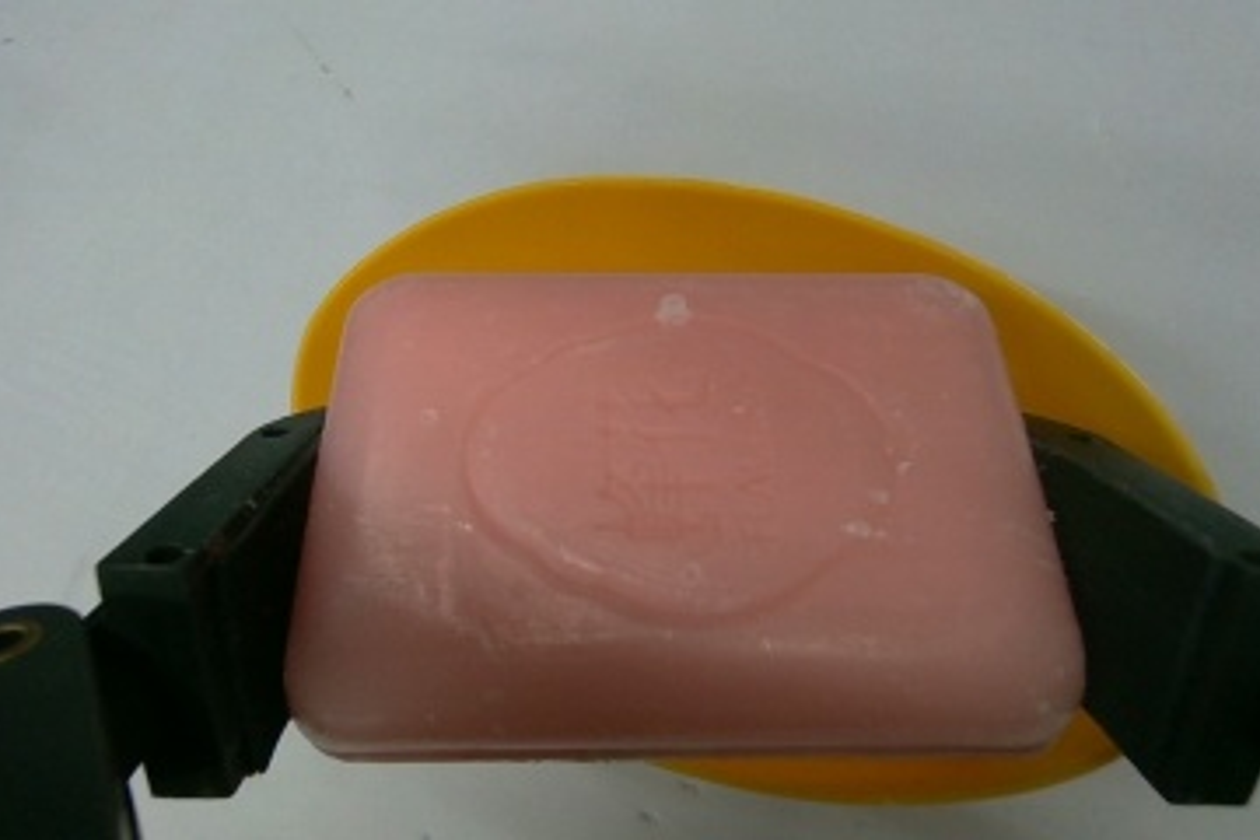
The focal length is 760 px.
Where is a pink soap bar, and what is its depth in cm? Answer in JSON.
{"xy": [680, 544], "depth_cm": 7.3}
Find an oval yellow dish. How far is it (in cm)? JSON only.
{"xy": [589, 222], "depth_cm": 11.9}
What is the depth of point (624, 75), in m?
0.188
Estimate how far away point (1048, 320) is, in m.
0.094
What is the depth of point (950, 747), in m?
0.070
